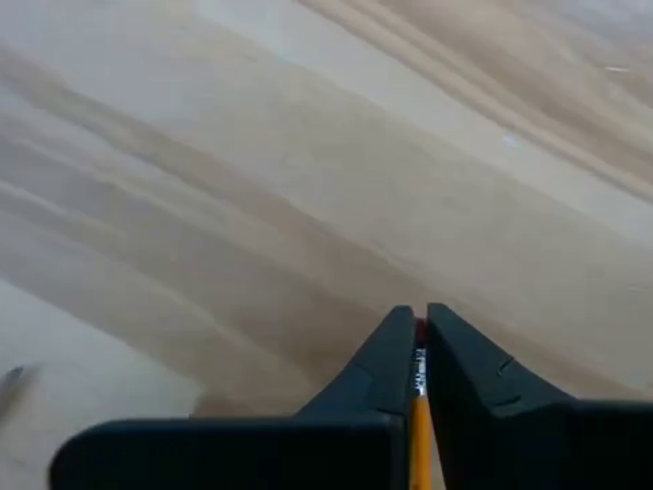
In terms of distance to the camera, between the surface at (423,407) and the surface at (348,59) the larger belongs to the surface at (348,59).
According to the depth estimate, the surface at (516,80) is 0.122 m from the camera.
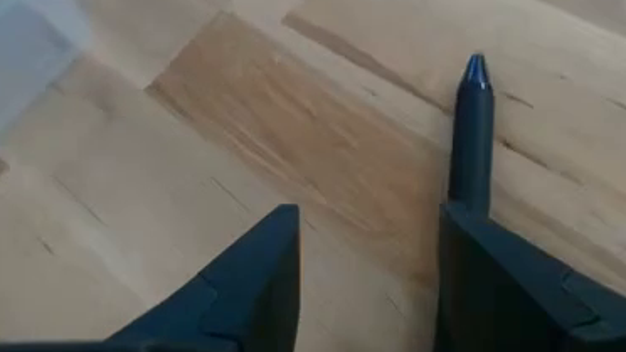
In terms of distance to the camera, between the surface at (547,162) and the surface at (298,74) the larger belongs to the surface at (298,74).
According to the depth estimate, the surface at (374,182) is 0.147 m from the camera.
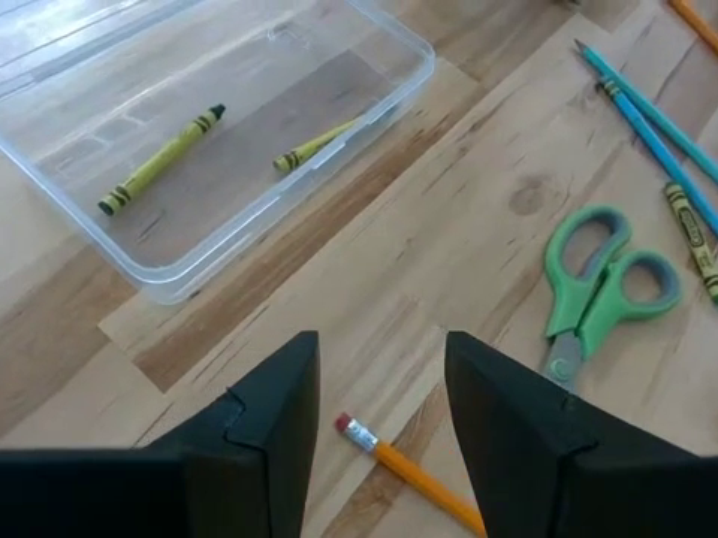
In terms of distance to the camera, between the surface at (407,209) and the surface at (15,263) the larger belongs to the surface at (407,209).
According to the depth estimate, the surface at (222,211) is 0.249 m from the camera.
